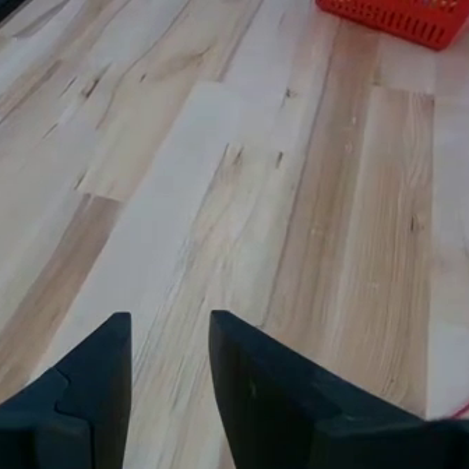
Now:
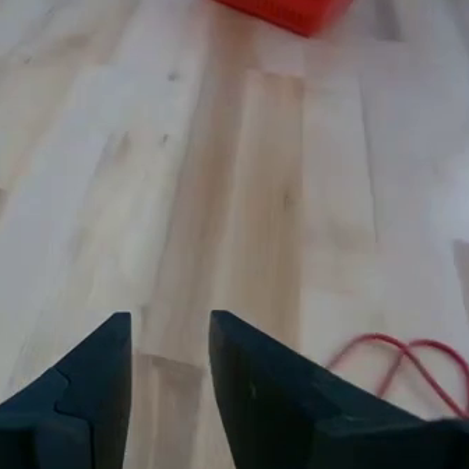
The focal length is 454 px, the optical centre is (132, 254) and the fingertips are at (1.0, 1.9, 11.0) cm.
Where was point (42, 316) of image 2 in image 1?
[152, 332]
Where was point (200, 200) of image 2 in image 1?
[316, 220]
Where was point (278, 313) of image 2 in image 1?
[402, 348]
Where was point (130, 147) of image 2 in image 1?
[243, 164]
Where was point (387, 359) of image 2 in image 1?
out of view
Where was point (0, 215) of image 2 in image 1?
[115, 226]
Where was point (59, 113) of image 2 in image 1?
[173, 129]
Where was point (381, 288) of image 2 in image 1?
out of view
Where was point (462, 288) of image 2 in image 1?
out of view
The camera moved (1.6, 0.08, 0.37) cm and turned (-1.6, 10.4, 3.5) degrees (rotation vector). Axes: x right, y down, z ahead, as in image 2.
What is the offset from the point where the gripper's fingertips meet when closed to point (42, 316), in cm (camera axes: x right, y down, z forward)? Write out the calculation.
In image 1: (152, 332)
Lens distortion: small
Without the rotation = (152, 332) rotated by (1.6, -10.4, -3.5) degrees = (74, 321)
Parallax in x = 74 - 42 = 32 px
Pixels from centre = 74 - 132 = -58 px
Depth = (focal length · move right - pixels from centre · move ahead) / parallax = (454 · 1.6 - (-58) · 0.37) / 32 = (726.4 - (-21.46)) / 32 = 747.86 / 32 = 23.4 cm
Right of the camera = (x - centre x) · depth / focal length = (42 - 132) · 23.4 / 454 = -4.6 cm
Down from the camera = (y - centre y) · depth / focal length = (316 - 254) · 23.4 / 454 = 3.2 cm
From the fingertips = (right, down, depth) - fingertips = (-4.6, 3.2, 23.4) - (1.0, 1.9, 11.0) = (-5.6, 1.3, 12.4) cm
Would closing now pinch that exact spot? no
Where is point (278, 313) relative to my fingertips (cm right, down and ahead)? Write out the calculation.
In image 1: (402, 348)
Lens distortion: small, but the parallax is too slight for a reliable depth
Estimated depth ≈ 23.4 cm
Right of the camera = (x - centre x) · depth / focal length = (278 - 132) · 23.4 / 454 = 7.5 cm
Down from the camera = (y - centre y) · depth / focal length = (313 - 254) · 23.4 / 454 = 3.0 cm
From the fingertips = (right, down, depth) - fingertips = (7.5, 3.0, 23.4) - (1.0, 1.9, 11.0) = (6.5, 1.1, 12.4) cm
Would closing now pinch that exact spot? no
